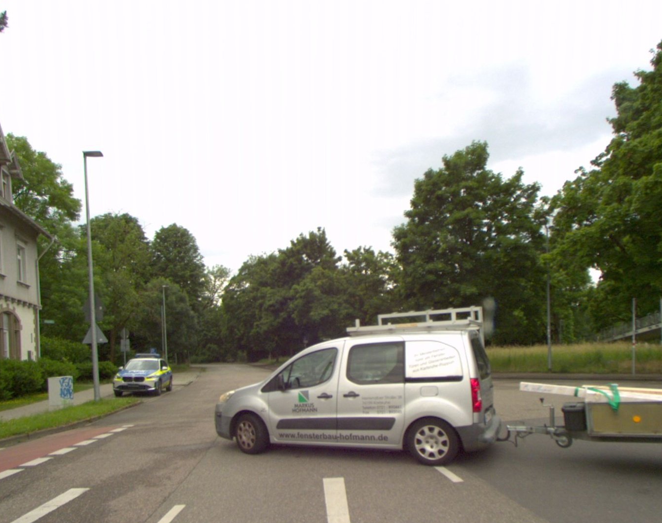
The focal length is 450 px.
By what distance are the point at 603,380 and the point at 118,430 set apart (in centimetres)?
1816

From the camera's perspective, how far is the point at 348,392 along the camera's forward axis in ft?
18.4

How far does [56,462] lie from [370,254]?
1074 inches

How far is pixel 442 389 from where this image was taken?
17.3 feet

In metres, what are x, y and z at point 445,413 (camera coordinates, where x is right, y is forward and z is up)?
(1.36, 5.10, -1.80)

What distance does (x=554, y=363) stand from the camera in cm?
2361

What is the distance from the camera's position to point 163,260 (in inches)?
2477

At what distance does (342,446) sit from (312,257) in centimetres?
3945

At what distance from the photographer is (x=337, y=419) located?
561cm

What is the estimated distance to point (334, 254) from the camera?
46.3 meters

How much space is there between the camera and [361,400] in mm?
5578

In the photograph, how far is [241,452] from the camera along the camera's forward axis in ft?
20.5

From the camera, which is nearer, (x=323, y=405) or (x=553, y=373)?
(x=323, y=405)

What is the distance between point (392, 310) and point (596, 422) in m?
28.4

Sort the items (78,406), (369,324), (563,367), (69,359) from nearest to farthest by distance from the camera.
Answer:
1. (78,406)
2. (563,367)
3. (69,359)
4. (369,324)

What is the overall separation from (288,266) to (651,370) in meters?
31.4

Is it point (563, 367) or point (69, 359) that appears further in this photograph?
point (69, 359)

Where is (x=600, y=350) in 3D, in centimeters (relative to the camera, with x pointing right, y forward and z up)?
(1640, 2719, -549)

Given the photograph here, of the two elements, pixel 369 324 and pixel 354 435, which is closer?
pixel 354 435

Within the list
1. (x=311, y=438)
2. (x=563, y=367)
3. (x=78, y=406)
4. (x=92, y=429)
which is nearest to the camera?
(x=311, y=438)

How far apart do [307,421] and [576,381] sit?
16955 mm

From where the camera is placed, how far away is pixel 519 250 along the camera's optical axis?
2163cm

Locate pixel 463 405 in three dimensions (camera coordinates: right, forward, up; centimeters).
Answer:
(155, 506, -168)
